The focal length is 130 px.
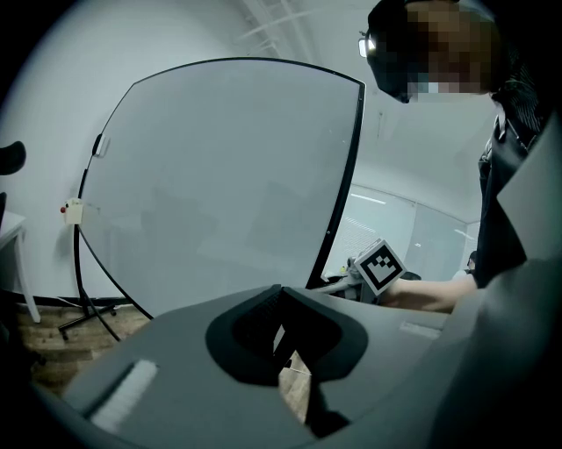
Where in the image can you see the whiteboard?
(219, 184)

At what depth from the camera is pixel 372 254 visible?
17.6 centimetres

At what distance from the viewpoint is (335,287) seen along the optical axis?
20.7 cm

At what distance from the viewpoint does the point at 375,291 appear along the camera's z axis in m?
0.16

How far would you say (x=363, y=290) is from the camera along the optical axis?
0.588 ft
